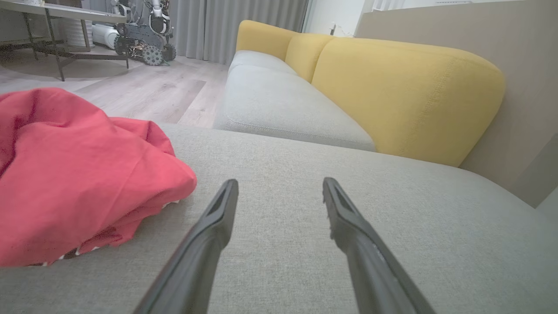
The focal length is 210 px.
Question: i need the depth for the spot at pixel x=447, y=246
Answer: 11.4 in

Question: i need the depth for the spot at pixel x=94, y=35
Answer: 98.1 in

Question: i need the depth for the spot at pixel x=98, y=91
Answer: 55.6 in

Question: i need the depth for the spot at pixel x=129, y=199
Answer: 6.3 in

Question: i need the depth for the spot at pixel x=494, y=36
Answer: 28.7 in

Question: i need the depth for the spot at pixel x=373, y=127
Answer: 33.3 in

